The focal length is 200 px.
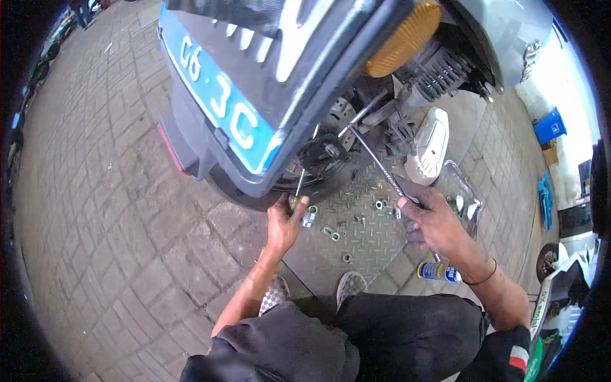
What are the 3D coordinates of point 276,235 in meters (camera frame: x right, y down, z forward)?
(-0.062, 0.096, 0.392)

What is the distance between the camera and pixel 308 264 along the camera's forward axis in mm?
563

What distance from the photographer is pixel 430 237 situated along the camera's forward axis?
0.20 metres

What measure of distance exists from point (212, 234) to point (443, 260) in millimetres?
577

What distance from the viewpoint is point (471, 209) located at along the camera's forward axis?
0.71m

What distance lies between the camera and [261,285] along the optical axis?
14.00 inches

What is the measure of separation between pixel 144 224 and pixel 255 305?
0.48 m

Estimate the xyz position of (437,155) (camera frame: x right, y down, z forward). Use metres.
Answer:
(0.523, -0.135, 0.649)

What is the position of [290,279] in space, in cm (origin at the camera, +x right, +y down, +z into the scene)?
(-5.0, 27.1, 54.1)

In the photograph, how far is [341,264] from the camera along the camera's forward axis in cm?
57.9

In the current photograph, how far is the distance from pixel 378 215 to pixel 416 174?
0.22 metres

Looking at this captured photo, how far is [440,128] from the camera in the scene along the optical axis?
704 mm

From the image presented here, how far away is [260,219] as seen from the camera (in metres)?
0.57

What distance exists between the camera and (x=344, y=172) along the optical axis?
0.52m

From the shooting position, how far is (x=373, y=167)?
2.207 feet
